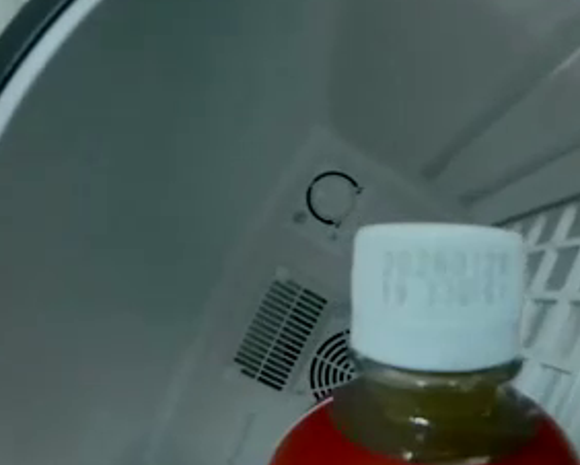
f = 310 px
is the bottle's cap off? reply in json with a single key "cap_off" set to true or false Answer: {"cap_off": false}
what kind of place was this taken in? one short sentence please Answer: it looks like the inside of a fridge or cooler with pale walls and vents.
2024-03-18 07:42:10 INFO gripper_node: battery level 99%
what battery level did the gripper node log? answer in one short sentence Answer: the gripper node logged a battery level of 99%.
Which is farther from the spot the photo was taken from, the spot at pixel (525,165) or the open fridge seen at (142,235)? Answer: The open fridge seen at (142,235)
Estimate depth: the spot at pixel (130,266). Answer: Approx. 0.268 m
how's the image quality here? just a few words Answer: dim, soft and a bit blurry
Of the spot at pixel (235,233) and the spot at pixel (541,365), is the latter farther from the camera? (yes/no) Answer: No
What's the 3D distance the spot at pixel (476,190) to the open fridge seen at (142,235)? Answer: Approx. 0.272 m
